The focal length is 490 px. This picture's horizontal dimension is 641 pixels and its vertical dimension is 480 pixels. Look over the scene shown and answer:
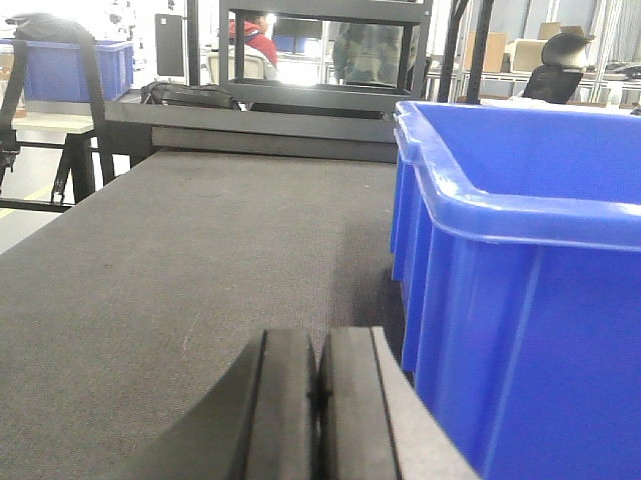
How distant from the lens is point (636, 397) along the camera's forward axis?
233mm

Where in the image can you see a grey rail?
(260, 118)

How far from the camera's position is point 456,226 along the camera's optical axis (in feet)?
0.68

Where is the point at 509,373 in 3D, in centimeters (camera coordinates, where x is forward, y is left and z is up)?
(23.1, -9.3, -7.2)

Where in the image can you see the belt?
[200,259]

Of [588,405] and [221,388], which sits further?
[588,405]

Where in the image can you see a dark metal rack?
(310, 99)

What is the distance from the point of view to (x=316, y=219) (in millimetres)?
674

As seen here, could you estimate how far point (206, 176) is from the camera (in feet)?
2.76

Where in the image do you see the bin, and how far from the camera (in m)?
(521, 259), 0.211 m

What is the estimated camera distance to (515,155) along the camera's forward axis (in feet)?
1.63

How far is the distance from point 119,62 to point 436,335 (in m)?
1.42

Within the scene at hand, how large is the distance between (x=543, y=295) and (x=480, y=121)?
1.032 feet

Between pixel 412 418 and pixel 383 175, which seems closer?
pixel 412 418

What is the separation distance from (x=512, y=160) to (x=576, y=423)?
1.022 feet

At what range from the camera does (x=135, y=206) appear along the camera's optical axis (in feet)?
2.27

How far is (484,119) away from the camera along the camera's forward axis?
49.3 centimetres

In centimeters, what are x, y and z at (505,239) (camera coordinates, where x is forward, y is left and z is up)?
(20.2, -8.0, -0.8)

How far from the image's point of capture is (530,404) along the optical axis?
0.781 ft

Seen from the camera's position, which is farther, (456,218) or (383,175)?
(383,175)

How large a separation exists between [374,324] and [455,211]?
24.6 centimetres
